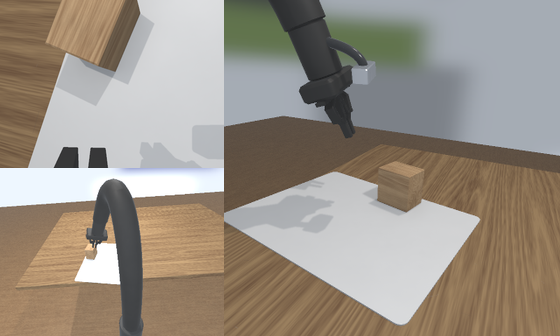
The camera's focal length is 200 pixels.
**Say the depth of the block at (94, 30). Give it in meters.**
0.161

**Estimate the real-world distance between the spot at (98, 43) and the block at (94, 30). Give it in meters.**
0.011

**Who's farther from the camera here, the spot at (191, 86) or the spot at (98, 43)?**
spot at (191, 86)

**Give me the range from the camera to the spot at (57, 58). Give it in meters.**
0.247

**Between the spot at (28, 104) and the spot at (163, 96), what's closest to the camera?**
spot at (163, 96)

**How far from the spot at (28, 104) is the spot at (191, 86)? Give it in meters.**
0.195

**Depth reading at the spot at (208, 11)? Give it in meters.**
0.209

